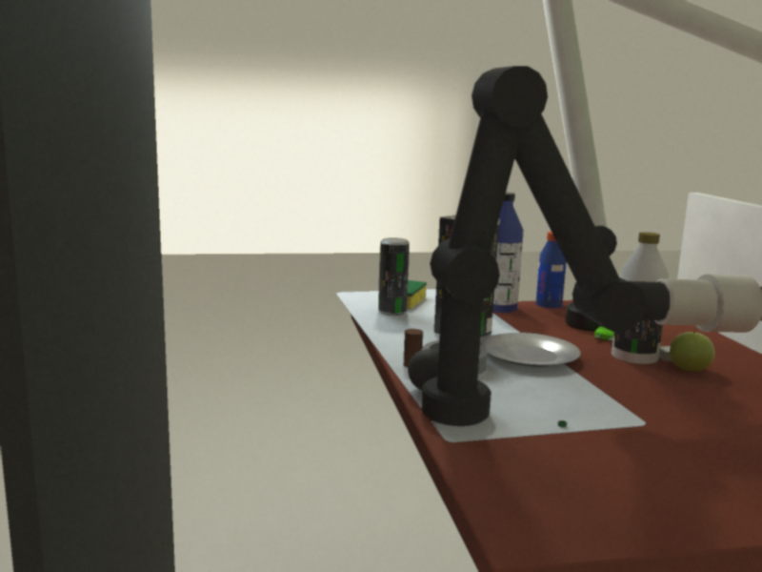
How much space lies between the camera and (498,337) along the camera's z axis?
116.9 cm

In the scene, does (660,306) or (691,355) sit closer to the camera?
(660,306)

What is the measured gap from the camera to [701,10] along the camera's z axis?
1.158m

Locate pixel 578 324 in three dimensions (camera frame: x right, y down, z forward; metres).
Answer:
(0.341, 0.066, 1.266)

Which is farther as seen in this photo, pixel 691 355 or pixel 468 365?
pixel 691 355

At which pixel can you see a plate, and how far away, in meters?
(531, 349), 1.146 meters

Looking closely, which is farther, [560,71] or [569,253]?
[560,71]

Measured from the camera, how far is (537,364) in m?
1.073

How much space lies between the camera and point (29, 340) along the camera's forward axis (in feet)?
1.623

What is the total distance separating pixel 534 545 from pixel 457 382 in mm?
262

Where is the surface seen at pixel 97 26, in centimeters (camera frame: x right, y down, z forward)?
(-28.9, -26.5, 75.1)

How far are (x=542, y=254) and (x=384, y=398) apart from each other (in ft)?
5.358

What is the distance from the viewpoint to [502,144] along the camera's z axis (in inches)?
31.96

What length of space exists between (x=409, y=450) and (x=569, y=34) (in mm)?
1647

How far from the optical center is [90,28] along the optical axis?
71.2cm

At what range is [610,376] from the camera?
1.054m

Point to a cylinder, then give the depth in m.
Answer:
[411,344], 1.050 m

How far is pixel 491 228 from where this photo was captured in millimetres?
838

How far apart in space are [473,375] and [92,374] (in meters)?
0.426
